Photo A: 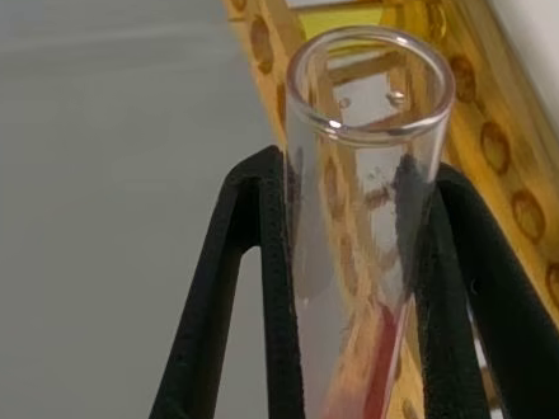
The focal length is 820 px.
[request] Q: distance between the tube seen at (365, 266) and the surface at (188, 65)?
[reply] 17.0 in
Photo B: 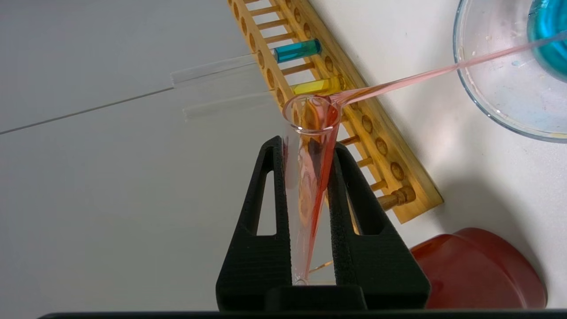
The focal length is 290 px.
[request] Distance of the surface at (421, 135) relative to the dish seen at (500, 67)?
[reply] 3.6 in
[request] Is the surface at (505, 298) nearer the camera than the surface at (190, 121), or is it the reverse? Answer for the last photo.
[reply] the surface at (505, 298)
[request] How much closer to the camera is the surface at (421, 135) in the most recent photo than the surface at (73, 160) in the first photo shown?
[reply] 9.4 in
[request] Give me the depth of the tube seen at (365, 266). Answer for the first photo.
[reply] 4.5 in
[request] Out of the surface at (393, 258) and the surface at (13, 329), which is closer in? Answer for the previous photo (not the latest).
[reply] the surface at (393, 258)
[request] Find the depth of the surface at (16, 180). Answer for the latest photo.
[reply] 18.0 in
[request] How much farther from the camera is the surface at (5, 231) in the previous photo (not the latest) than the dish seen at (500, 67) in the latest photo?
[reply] 11.9 in
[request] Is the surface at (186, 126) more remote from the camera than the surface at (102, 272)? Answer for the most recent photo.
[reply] yep
